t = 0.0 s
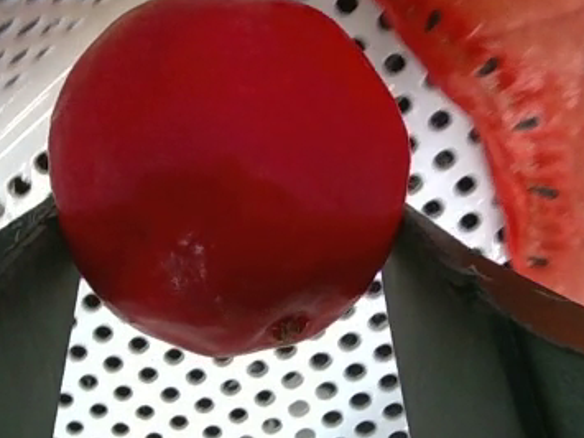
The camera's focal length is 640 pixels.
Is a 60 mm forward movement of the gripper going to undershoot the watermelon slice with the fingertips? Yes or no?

no

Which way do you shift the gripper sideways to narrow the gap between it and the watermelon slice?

right

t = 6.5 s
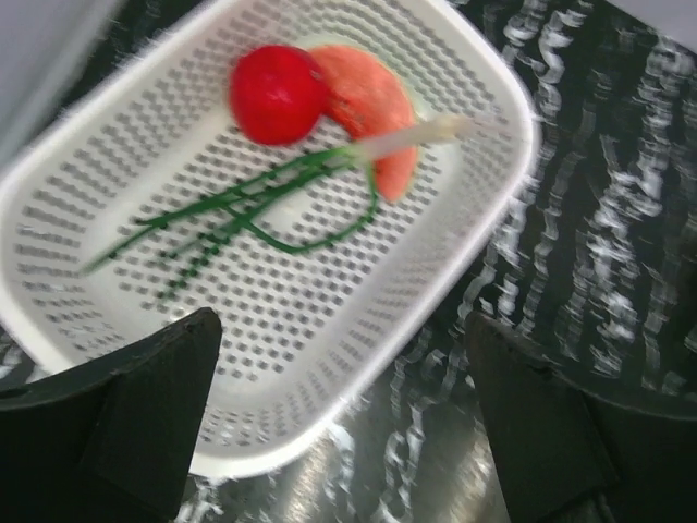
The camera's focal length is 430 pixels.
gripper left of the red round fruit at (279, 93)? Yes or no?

no

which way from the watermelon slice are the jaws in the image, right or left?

left

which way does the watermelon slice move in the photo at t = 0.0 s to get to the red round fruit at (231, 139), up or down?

down

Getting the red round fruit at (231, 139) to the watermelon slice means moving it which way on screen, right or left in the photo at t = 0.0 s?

right

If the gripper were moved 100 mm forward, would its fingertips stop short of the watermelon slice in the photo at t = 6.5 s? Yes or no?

yes

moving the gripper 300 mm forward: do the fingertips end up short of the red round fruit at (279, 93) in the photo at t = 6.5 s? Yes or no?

no

